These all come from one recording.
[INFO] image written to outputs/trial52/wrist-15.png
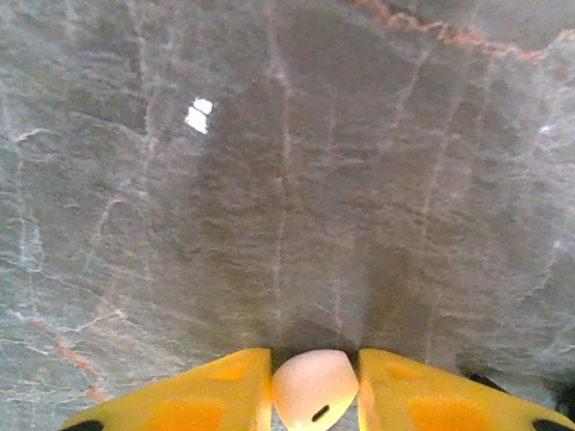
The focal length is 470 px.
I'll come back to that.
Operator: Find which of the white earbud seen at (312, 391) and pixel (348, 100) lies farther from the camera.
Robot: white earbud seen at (312, 391)
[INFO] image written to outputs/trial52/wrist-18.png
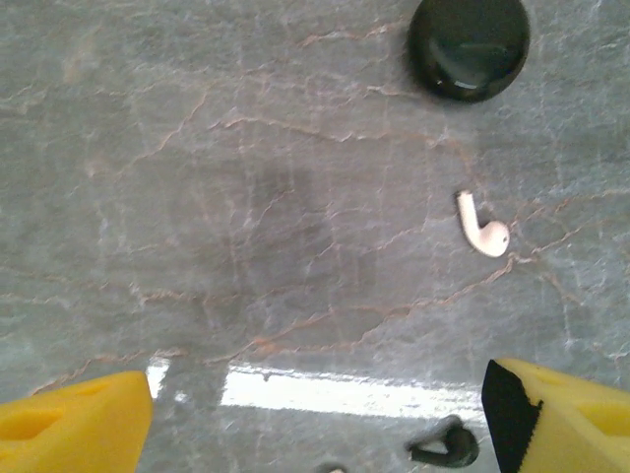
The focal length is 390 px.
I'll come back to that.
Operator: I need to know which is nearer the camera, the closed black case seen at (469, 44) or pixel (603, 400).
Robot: pixel (603, 400)
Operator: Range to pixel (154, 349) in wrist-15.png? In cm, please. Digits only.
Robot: 9.8
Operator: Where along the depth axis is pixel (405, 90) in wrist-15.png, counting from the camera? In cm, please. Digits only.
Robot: 6.0
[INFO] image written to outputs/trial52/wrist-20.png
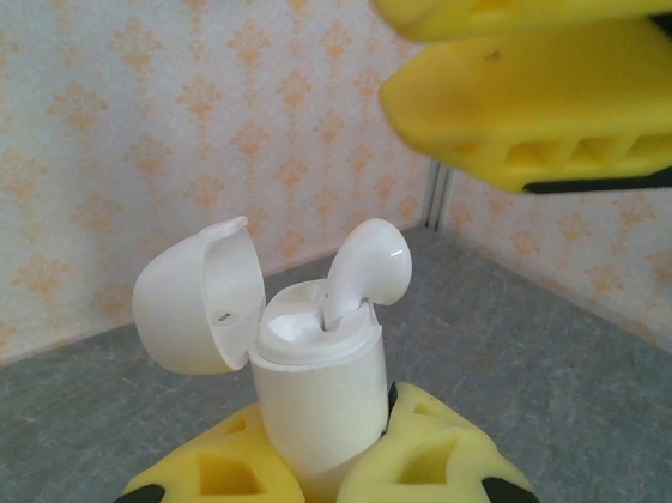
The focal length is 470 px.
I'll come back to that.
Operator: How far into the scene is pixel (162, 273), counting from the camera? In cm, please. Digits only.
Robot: 6.6
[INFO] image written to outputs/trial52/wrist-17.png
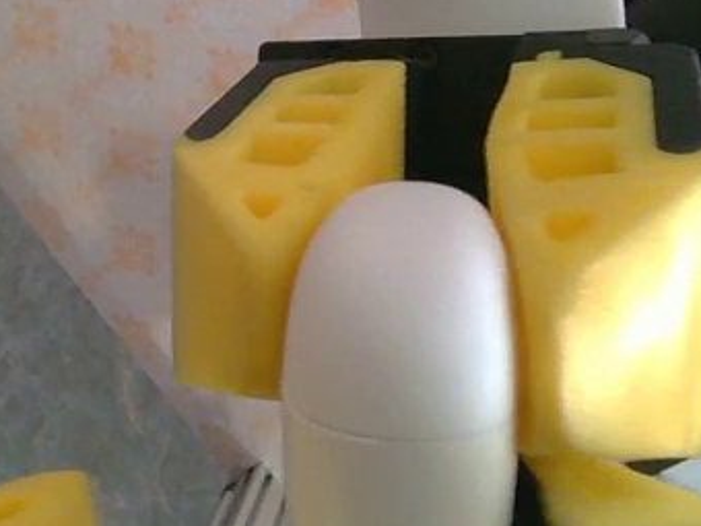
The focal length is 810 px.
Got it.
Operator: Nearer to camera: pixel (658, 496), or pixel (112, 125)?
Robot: pixel (658, 496)
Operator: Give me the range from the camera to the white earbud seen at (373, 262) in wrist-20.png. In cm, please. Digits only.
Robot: 7.9
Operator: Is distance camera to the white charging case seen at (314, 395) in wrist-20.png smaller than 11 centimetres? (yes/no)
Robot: yes
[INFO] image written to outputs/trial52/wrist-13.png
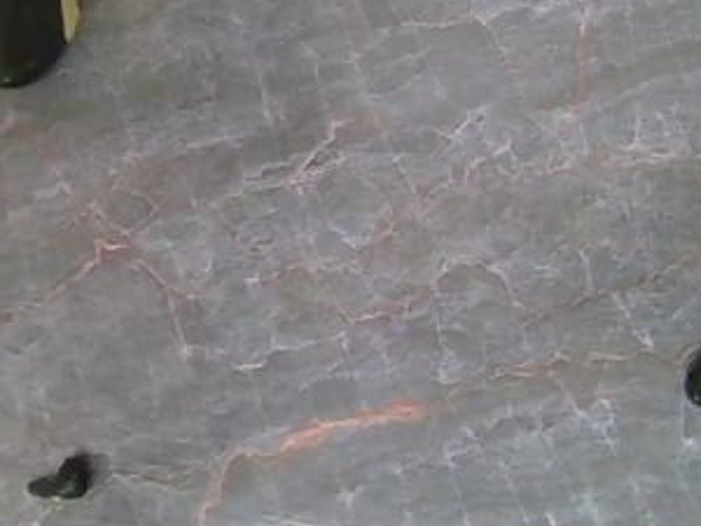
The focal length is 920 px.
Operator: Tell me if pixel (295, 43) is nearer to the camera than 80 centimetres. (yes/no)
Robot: yes
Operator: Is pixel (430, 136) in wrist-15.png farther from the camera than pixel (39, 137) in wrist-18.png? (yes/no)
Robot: no
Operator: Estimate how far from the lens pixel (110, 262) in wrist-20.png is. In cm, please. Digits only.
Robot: 59.2
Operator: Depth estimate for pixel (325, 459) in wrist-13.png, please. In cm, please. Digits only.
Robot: 32.0
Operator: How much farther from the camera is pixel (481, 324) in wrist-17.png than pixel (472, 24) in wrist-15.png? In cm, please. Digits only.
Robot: 2.3
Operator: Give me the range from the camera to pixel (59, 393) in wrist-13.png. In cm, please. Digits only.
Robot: 36.0
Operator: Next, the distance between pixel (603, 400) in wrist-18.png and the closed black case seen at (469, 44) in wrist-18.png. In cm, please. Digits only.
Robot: 13.4
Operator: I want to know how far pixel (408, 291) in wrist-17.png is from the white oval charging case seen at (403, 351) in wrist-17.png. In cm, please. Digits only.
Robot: 0.5
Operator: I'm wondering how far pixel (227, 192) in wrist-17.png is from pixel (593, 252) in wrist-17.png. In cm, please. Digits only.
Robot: 3.9
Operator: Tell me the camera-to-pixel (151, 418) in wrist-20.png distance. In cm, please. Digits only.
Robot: 49.7
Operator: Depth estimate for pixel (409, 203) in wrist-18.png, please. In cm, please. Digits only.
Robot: 17.5
